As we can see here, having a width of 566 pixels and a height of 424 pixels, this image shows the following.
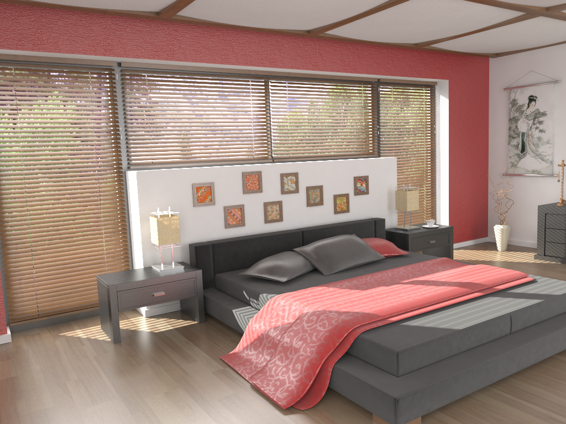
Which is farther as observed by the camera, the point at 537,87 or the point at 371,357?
the point at 537,87

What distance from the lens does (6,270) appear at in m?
3.72

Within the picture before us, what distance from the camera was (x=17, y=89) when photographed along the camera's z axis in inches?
144

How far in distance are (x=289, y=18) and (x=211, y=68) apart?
997mm

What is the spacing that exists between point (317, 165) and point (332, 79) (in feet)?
3.49

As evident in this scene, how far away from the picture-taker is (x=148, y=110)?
4189 mm

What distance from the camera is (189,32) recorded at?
416 cm

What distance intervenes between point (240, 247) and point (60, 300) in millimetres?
1515

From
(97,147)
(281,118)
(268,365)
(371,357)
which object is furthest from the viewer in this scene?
(281,118)

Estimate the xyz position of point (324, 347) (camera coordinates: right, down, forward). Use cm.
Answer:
(22, 73, 262)

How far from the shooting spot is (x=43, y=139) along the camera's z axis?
3.79m

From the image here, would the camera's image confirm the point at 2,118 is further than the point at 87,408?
Yes

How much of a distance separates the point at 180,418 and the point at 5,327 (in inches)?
75.2

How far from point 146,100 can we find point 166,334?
1.98 m

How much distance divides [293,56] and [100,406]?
11.5 feet

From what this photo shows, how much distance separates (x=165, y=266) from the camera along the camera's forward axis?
386 centimetres

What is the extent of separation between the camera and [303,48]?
15.7 ft

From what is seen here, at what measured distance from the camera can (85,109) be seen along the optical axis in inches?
154

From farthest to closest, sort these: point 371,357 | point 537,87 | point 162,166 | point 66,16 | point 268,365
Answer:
point 537,87 > point 162,166 > point 66,16 > point 268,365 > point 371,357

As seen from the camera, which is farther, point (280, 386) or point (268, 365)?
point (268, 365)

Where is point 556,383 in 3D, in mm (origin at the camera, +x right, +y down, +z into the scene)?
(1471, 925, 2632)

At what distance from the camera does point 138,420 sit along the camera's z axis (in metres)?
2.44

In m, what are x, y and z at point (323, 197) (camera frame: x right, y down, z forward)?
(0.40, -0.15, 4.93)
